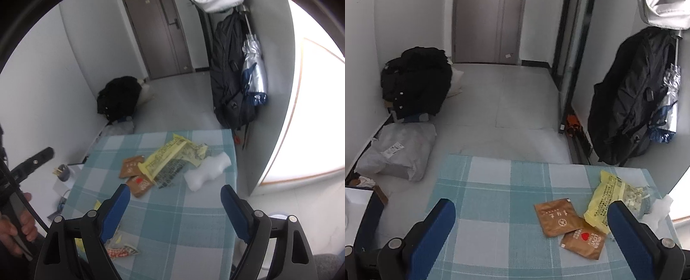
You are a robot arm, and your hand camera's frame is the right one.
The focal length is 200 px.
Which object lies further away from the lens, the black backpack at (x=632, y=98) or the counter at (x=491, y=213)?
black backpack
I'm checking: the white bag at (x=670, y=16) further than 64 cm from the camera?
no
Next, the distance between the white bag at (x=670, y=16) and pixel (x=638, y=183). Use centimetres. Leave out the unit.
43.1
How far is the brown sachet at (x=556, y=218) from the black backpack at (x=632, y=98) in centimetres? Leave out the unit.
39.7
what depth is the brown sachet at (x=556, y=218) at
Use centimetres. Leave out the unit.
28.5
